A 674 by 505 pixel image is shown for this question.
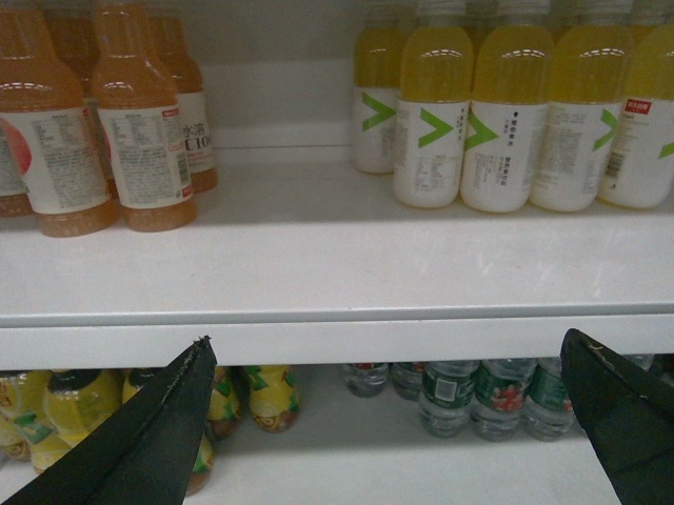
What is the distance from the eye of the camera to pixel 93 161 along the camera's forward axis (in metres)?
0.365

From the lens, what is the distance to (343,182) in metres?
0.496

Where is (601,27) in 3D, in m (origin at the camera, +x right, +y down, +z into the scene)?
(0.211, -0.196, 0.344)

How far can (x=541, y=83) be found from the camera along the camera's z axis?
0.352 metres

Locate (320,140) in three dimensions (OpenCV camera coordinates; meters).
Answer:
(-0.032, -0.163, 0.551)

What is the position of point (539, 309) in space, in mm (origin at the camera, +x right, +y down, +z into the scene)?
(128, 29, 278)

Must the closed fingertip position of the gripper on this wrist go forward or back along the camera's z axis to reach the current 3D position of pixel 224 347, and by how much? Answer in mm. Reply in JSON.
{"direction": "forward", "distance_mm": 173}

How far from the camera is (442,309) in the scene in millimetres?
275

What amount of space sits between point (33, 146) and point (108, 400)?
24.2 cm

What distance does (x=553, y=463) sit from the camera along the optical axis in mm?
510

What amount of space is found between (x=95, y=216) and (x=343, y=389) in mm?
395

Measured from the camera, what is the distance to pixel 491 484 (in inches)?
19.24

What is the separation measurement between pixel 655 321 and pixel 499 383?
0.228 metres

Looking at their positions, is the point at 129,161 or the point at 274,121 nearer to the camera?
the point at 129,161

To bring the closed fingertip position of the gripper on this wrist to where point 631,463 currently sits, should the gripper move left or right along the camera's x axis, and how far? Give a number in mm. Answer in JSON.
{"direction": "right", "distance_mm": 46}

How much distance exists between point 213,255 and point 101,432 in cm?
28.2

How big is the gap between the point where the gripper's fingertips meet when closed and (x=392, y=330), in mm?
175

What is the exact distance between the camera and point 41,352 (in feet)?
0.897

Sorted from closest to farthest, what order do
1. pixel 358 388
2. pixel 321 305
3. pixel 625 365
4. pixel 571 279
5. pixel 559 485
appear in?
pixel 625 365 → pixel 321 305 → pixel 571 279 → pixel 559 485 → pixel 358 388

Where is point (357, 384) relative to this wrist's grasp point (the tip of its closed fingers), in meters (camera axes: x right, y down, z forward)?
(0.008, 0.144, 0.490)

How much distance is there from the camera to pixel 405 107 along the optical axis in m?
0.379

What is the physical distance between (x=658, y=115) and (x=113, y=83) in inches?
17.97

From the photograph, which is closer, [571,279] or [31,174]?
[571,279]

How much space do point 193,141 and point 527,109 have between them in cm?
32.8

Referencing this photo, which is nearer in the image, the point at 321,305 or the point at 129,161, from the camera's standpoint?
the point at 321,305

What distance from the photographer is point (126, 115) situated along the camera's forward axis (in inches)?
13.08

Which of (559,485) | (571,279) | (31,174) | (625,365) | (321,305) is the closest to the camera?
(625,365)
